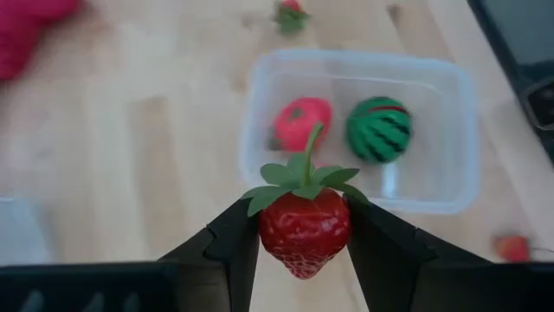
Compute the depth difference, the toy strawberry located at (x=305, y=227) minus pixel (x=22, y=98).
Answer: -25.3 centimetres
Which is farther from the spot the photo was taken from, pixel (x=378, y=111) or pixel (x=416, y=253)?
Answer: Pixel (x=378, y=111)
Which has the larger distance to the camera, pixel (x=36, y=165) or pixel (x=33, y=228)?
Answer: Pixel (x=36, y=165)
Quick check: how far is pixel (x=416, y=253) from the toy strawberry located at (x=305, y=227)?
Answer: 3.4 centimetres
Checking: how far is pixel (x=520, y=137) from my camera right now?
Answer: 28.8 centimetres
